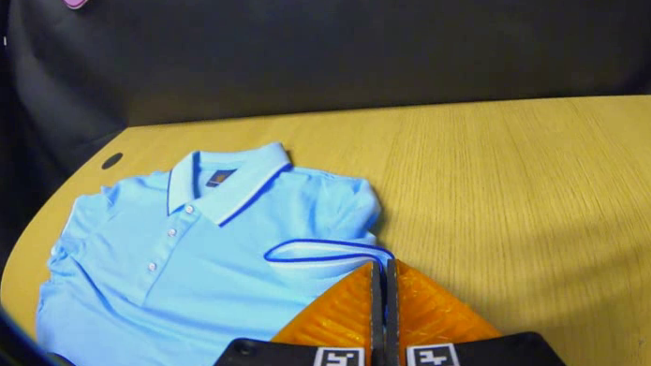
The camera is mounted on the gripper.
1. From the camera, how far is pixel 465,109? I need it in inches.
Approx. 12.7in.
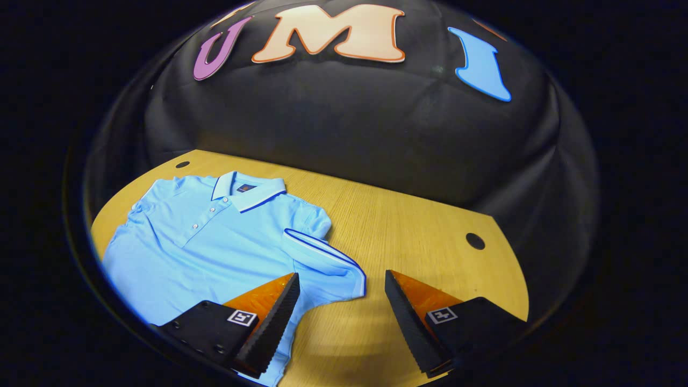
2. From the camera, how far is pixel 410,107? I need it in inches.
Approx. 11.4in.
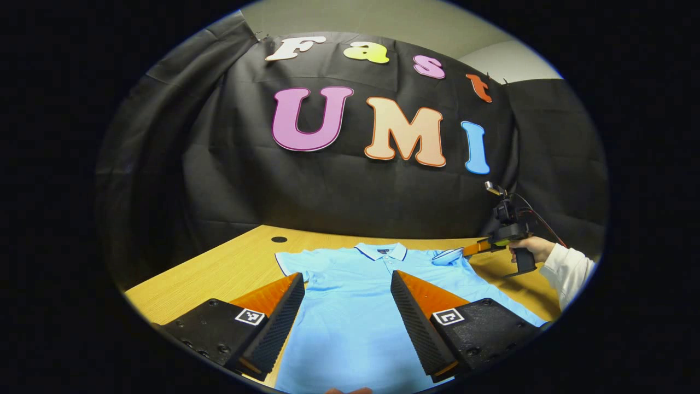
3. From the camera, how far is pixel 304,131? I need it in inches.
Approx. 22.0in.
